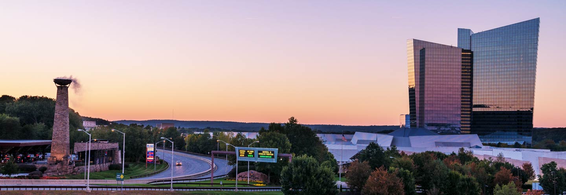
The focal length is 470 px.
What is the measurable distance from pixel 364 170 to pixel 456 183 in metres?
14.1

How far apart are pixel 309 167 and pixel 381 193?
439 inches

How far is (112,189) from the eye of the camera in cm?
6850

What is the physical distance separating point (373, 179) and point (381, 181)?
1.75 metres

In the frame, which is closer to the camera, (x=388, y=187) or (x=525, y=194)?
(x=388, y=187)

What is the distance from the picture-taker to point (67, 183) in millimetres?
76375

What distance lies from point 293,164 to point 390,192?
48.5 feet

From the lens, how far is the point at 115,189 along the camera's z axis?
68500 mm

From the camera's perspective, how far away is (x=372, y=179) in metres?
66.5

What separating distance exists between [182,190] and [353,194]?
2744 centimetres

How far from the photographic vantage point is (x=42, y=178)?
3098 inches

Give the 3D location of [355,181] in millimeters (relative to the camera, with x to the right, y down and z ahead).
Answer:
(11370, 13117, 74062)

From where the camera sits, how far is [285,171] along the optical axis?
7019 centimetres

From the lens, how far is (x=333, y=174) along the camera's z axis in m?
71.0

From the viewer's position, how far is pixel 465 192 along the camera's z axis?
71875 mm

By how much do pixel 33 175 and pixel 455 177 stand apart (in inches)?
2699

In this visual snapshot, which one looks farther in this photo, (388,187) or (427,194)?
(427,194)

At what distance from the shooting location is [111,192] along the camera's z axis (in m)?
65.4

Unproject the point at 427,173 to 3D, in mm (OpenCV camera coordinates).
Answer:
(23742, 12533, 78062)

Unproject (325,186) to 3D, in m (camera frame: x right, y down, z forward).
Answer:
(6.21, 13.16, 69.75)

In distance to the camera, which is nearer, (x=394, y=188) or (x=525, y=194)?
(x=394, y=188)
